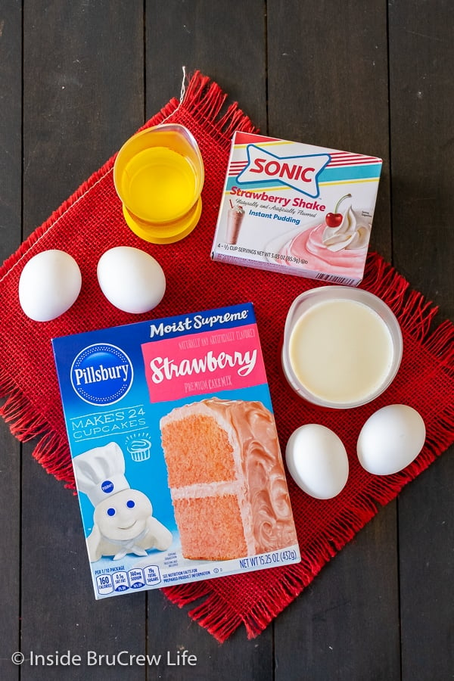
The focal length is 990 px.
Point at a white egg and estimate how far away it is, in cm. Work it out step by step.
Location: (390, 440)
Endpoints: (365, 469), (415, 410)
Apparent size = √((415 − 365)² + (469 − 410)²) = 77 px
Physical size ≈ 5.6 cm
Distance = focal length × physical size ÷ apparent size = 990 × 5.6 ÷ 77 = 72.0 cm
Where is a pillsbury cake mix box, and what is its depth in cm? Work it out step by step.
Location: (175, 451)
Endpoints: (152, 321), (197, 578)
Apparent size = √((197 − 152)² + (578 − 321)²) = 261 px
Physical size ≈ 19.0 cm
Distance = focal length × physical size ÷ apparent size = 990 × 19.0 ÷ 261 = 72.1 cm
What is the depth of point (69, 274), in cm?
71.7
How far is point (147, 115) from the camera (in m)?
0.781
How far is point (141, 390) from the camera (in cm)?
72.5
